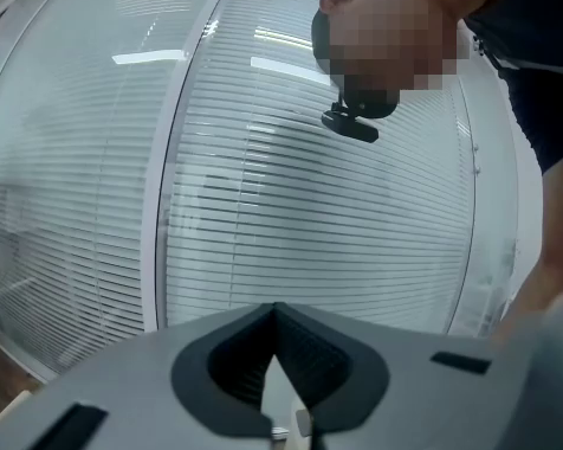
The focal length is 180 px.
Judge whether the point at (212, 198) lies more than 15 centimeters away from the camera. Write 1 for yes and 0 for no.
1
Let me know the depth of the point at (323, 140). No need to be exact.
I'd estimate 37 centimeters.
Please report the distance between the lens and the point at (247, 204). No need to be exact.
Maybe 35 centimeters.
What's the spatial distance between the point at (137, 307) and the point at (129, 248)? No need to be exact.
~14 centimeters
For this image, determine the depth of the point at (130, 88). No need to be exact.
The point at (130, 88) sits about 25 centimeters away.
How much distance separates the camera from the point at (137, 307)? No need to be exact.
It's roughly 31 centimeters from the lens.
